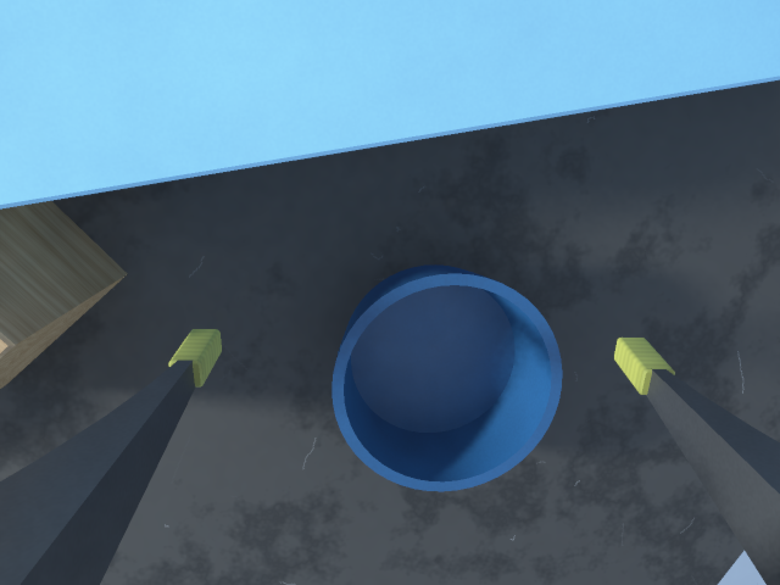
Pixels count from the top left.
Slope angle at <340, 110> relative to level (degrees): 0
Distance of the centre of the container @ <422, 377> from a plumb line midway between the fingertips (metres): 0.028
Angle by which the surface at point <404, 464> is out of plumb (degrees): 6
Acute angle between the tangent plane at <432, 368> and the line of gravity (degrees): 90
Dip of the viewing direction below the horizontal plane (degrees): 75
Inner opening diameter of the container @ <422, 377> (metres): 0.068
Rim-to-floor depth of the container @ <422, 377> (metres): 0.028
